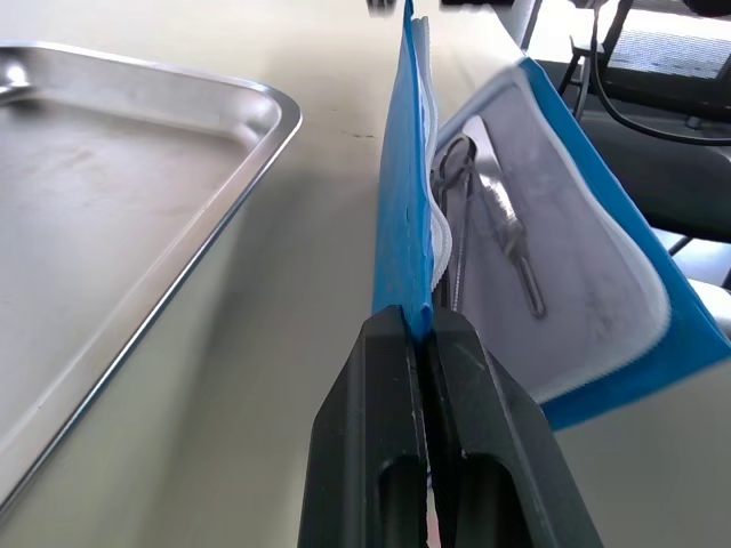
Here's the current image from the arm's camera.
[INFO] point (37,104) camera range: 28 cm
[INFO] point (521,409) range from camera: 6 cm
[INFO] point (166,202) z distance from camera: 22 cm
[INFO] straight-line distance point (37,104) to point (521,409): 34 cm
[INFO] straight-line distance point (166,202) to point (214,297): 7 cm
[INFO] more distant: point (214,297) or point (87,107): Point (87,107)
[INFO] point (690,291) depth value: 10 cm
